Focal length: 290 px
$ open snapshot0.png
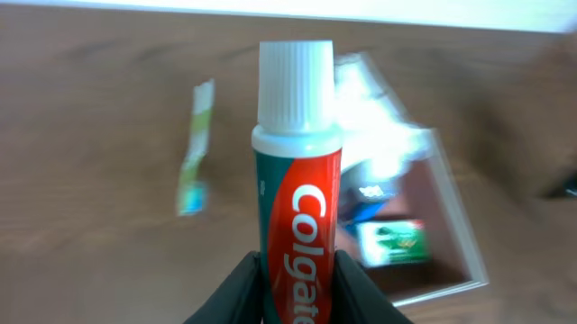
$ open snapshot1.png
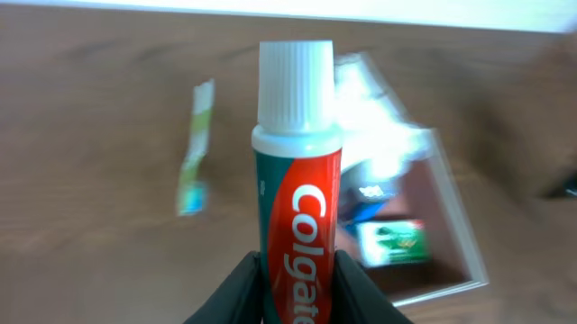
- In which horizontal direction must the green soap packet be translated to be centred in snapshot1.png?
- Left.
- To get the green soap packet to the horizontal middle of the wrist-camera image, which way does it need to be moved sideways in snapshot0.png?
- Left.
